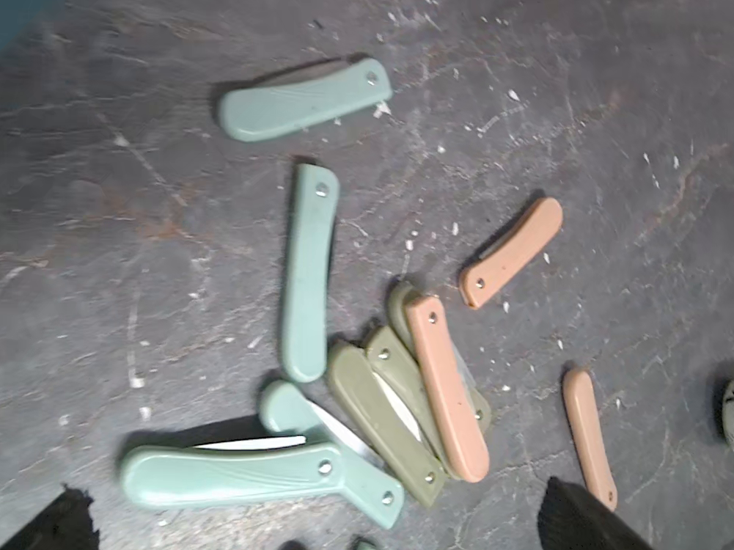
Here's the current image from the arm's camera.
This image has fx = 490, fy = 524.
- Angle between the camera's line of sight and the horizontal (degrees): 56
